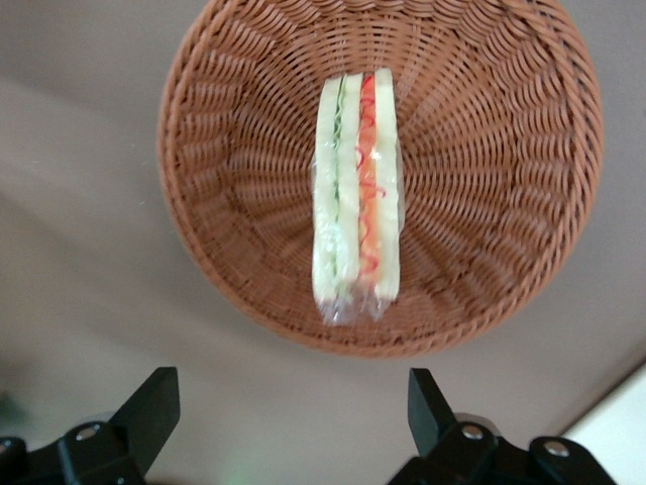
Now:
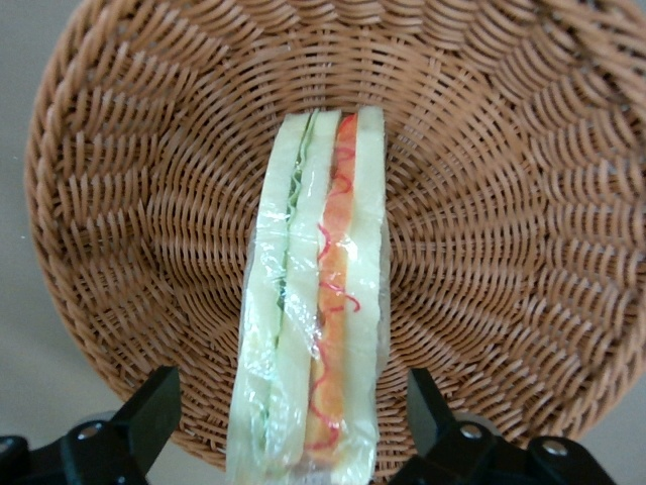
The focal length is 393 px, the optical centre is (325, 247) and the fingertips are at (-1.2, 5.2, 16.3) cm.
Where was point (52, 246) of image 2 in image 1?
[177, 194]
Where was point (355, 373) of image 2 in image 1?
[385, 232]
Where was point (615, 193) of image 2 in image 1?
[548, 97]
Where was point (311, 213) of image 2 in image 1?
[350, 141]
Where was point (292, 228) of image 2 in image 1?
[339, 151]
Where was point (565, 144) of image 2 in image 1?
[513, 70]
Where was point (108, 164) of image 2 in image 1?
[204, 135]
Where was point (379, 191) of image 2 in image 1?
[392, 123]
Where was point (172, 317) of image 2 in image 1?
[253, 244]
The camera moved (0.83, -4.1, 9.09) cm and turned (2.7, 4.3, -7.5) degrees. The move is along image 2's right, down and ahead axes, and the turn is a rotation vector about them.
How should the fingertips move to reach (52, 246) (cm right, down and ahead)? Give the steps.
Same point in image 1: (177, 194)
Lens distortion: small
Corrected for the turn = (177, 194) rotated by (-2.7, -4.3, 7.5) degrees = (151, 190)
Disparity in x = 151 − 52 = 99 px
Pixels from centre = 151 − 325 = -174 px
Depth = (focal length × move right − pixels from centre × move ahead) ÷ disparity = (393 × 0.83 − (-174) × 9.09) ÷ 99 = (326.19 − (-1581.66)) ÷ 99 = 1907.85 ÷ 99 = 19.3 cm
Right of the camera = (x − centre x) × depth ÷ focal length = (52 − 325) × 19.3 ÷ 393 = -13.4 cm
Down from the camera = (y − centre y) × depth ÷ focal length = (246 − 247) × 19.3 ÷ 393 = 0.0 cm
From the fingertips = (right, down, depth) − fingertips = (-13.4, 0.0, 19.3) − (-1.2, 5.2, 16.3) = (-12.2, -5.2, 3.0) cm
If I closed now, would that point be between the fingertips? no
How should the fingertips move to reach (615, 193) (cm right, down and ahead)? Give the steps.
Same point in image 1: (548, 97)
Lens distortion: small
Corrected for the turn = (548, 97) rotated by (-2.7, -4.3, 7.5) degrees = (523, 150)
Disparity in x = 523 − 615 = -92 px
Pixels from centre = 523 − 325 = 198 px
Depth = (focal length × move right − pixels from centre × move ahead) ÷ disparity = (393 × 0.83 − 198 × 9.09) ÷ (-92) = (326.19 − 1799.82) ÷ (-92) = -1473.63 ÷ (-92) = 16.0 cm
Right of the camera = (x − centre x) × depth ÷ focal length = (615 − 325) × 16.0 ÷ 393 = 11.8 cm
Down from the camera = (y − centre y) × depth ÷ focal length = (193 − 247) × 16.0 ÷ 393 = -2.2 cm
From the fingertips = (right, down, depth) − fingertips = (11.8, -2.2, 16.0) − (-1.2, 5.2, 16.3) = (13.0, -7.4, -0.3) cm
If I closed now, would that point be between the fingertips? no
